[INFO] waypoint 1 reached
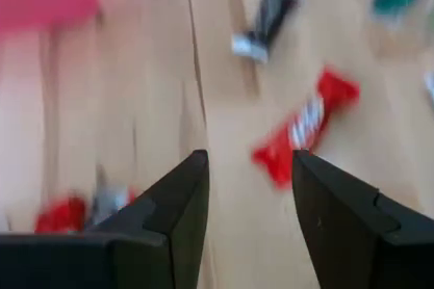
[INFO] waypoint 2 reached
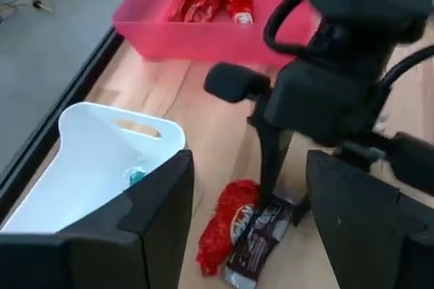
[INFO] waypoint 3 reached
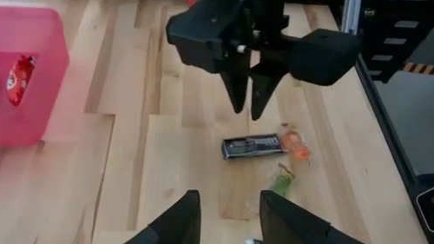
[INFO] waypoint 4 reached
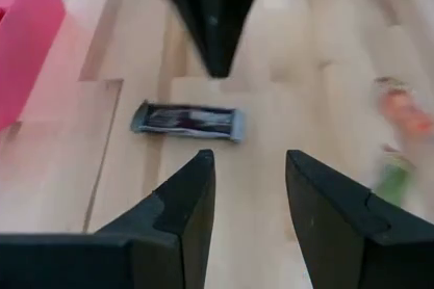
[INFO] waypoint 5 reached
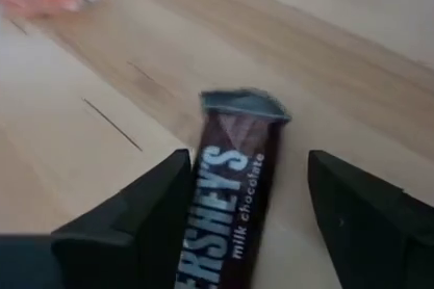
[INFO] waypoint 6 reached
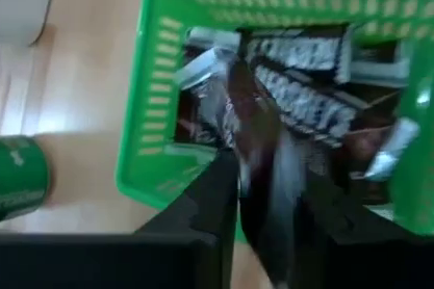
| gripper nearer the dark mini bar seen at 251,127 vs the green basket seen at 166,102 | The dark mini bar. |
